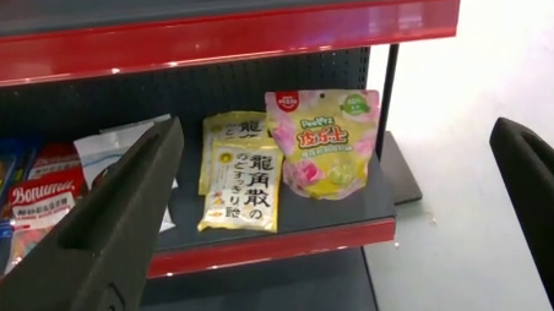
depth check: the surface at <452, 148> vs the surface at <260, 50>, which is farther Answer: the surface at <452, 148>
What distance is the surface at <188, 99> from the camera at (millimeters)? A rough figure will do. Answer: 860 mm
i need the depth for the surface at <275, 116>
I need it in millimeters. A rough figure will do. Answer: 640 mm
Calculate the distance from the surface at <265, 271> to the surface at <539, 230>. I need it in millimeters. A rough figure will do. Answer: 1049 mm
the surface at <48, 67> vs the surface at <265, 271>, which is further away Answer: the surface at <265, 271>
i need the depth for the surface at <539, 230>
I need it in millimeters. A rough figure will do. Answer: 97 mm
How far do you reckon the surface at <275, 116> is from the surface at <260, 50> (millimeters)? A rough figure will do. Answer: 274 mm
